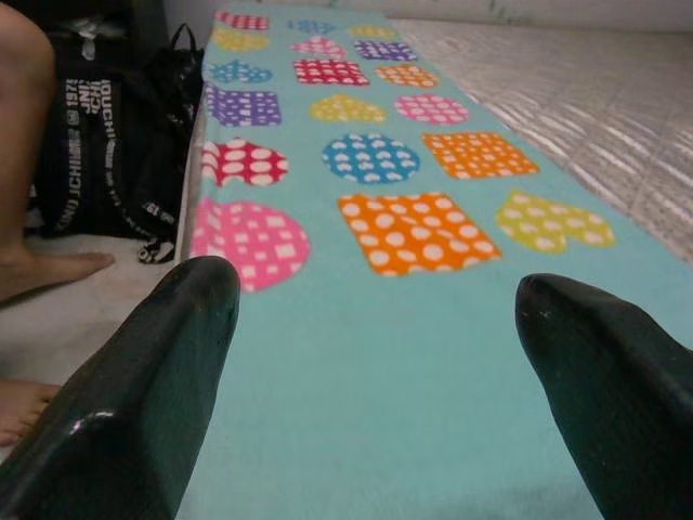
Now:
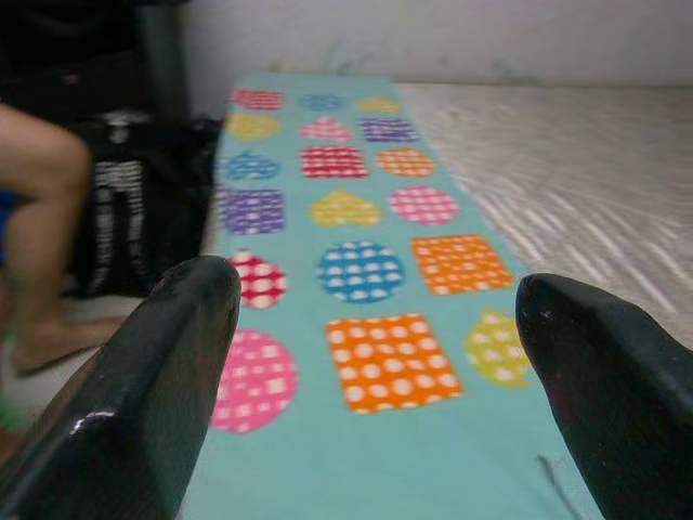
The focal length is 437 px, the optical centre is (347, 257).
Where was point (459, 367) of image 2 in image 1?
[494, 236]
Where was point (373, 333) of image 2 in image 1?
[392, 207]
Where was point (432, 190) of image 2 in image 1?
[439, 97]
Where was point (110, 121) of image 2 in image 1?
[79, 31]
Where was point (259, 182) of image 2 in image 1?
[250, 85]
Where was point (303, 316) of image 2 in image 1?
[311, 192]
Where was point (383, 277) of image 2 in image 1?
[397, 164]
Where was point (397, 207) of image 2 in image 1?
[404, 110]
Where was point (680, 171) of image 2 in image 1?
[691, 92]
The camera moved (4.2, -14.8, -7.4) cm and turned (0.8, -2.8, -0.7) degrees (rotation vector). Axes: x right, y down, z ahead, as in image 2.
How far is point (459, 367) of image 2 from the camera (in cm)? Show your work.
Same point in image 1: (494, 236)
Lens distortion: small
Without the rotation = (494, 236) rotated by (-0.8, 2.8, 0.7) degrees = (518, 244)
Disparity in y = 244 - 367 = -123 px
Pixels from centre = 244 - 257 = -13 px
Depth = (focal length * move down - pixels from centre * move ahead) / disparity = (437 * (-14.8) - (-13) * (-7.4)) / (-123) = (-6467.6 - 96.2) / (-123) = -6563.8 / (-123) = 53.4 cm
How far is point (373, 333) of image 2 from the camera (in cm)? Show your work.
Same point in image 1: (392, 207)
Lens distortion: small
Without the rotation = (392, 207) rotated by (-0.8, 2.8, 0.7) degrees = (414, 214)
Disparity in y = 214 - 333 = -119 px
Pixels from centre = 214 - 257 = -43 px
Depth = (focal length * move down - pixels from centre * move ahead) / disparity = (437 * (-14.8) - (-43) * (-7.4)) / (-119) = (-6467.6 - 318.2) / (-119) = -6785.8 / (-119) = 57.0 cm
